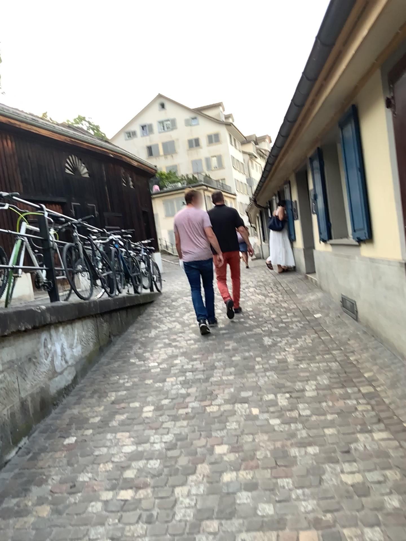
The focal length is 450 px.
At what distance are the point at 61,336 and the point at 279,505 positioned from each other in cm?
271

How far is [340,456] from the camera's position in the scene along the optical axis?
260cm

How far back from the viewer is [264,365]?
4305 millimetres

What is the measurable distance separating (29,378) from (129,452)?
1097 millimetres

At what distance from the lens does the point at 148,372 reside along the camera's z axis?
15.0ft

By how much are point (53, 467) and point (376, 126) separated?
348 cm

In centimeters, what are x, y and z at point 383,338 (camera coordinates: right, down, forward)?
(167, 65, 422)

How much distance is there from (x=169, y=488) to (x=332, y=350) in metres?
2.42

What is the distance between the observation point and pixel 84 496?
8.37 ft

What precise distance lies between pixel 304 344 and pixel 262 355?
0.49 metres

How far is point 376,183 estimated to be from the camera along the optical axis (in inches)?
152

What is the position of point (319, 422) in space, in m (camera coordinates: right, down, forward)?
(0.78, 1.03, 3.03)

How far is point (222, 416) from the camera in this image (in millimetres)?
3340

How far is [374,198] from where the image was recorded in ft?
13.0

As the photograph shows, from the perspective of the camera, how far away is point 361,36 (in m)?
2.99

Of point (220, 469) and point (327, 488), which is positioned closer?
point (327, 488)

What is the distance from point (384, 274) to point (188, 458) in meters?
2.27

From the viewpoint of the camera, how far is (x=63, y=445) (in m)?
3.19

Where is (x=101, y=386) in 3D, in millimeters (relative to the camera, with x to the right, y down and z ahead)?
(-974, 1122, 4293)
